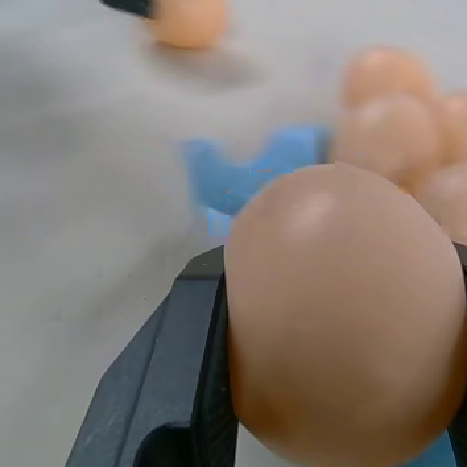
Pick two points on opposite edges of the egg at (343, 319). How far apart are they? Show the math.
Physical size ≈ 3.2 cm
Edge pixels: (229, 325), (465, 314)
Size in the image = √((465 − 229)² + (325 − 314)²) = 236 px
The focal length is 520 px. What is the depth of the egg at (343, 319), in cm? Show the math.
Distance from the camera = focal length × physical size / size in the image = 520 × 3.2 / 236 = 7.1 cm
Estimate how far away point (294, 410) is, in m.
0.067
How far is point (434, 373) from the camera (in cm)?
6.7
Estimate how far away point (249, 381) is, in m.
0.069
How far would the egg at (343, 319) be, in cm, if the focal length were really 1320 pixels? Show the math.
Distance from the camera = focal length × physical size / size in the image = 1320 × 3.2 / 236 = 17.9 cm
